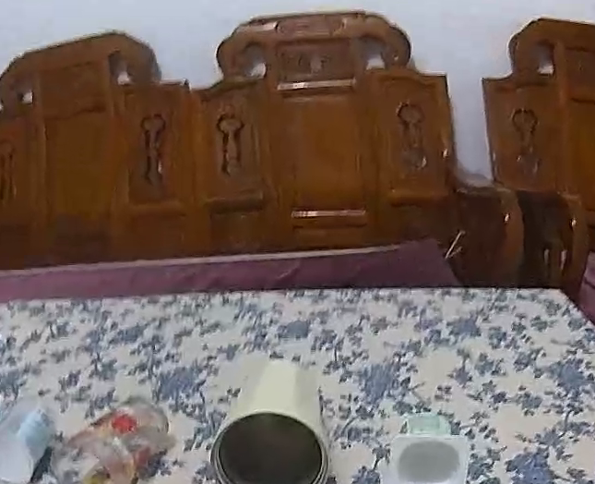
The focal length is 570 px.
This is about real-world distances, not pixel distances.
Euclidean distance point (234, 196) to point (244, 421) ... 1.17 m.
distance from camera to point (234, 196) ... 1.55 m.
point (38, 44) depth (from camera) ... 1.58 m.
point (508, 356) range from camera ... 0.65 m.
